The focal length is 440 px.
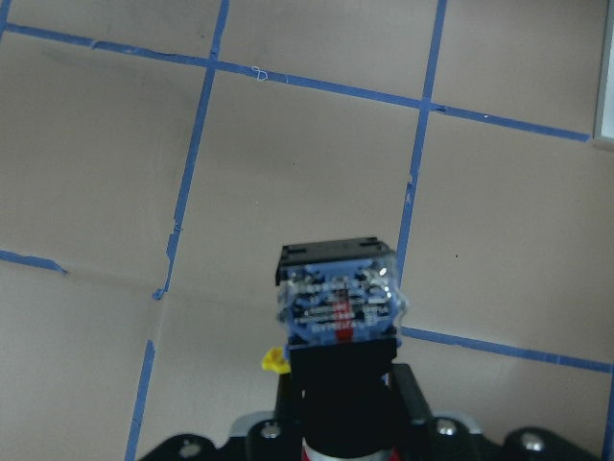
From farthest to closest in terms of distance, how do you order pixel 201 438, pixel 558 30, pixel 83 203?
pixel 558 30, pixel 83 203, pixel 201 438

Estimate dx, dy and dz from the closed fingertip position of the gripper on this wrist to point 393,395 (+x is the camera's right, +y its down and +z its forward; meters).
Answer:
(0.015, -0.005, -0.016)

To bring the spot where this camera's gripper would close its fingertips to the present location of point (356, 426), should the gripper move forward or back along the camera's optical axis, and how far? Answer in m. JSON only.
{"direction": "back", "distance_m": 0.039}

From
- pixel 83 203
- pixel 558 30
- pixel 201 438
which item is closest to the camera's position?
pixel 201 438

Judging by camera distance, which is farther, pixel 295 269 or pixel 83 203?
pixel 83 203

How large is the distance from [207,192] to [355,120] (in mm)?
178

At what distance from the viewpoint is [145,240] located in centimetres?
46.5

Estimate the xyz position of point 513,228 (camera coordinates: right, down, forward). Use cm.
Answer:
(21.9, -0.2, 47.9)

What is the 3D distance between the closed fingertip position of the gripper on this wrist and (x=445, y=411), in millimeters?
349

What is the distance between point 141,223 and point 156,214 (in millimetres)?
18

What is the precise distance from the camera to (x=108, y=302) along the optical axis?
458 millimetres

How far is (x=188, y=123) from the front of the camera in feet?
1.572

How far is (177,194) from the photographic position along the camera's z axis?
1.547 feet

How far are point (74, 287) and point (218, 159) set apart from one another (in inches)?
7.83

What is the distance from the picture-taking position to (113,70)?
482 millimetres

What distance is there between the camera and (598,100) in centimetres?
49.4

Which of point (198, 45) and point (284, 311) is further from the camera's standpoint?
point (198, 45)

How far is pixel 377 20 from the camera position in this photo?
49.8 centimetres

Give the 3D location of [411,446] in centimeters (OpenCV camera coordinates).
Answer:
(2.8, 6.0, 12.3)

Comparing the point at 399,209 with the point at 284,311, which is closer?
the point at 284,311

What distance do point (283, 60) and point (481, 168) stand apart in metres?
0.247

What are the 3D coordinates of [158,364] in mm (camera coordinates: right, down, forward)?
(-156, 138, 454)

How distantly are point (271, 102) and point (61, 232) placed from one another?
0.854 feet

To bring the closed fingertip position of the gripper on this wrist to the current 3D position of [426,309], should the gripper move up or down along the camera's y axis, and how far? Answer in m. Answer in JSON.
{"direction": "down", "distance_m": 0.026}

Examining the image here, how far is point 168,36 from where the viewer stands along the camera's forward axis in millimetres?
488

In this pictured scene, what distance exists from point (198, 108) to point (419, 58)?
0.251 meters

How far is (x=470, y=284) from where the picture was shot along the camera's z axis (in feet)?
1.549
